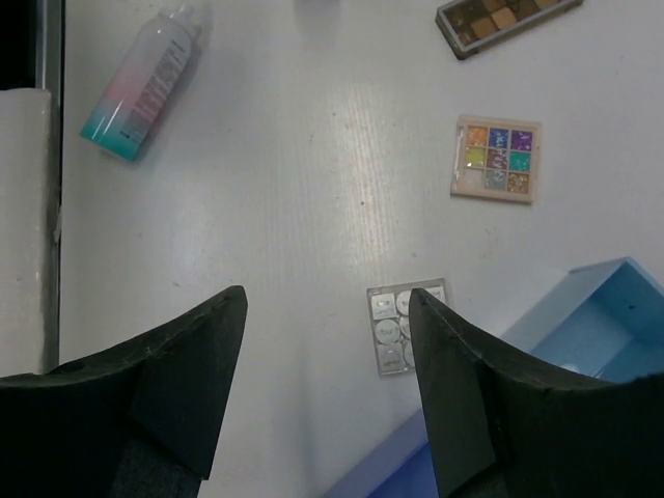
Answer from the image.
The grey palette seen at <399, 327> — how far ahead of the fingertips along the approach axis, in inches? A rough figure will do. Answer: approx. 3 in
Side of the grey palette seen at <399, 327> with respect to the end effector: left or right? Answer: right
